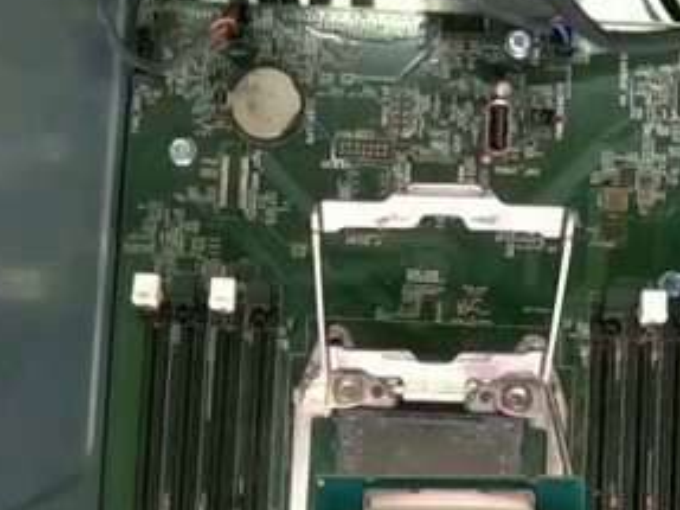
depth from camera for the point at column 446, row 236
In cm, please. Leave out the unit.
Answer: 26.6
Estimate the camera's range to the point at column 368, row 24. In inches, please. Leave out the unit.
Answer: 10.6
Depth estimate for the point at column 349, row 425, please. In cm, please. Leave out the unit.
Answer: 26.0
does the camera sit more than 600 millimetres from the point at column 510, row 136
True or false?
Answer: False
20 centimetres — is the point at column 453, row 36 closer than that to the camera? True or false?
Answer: False
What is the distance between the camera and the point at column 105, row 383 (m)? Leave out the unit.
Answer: 0.268
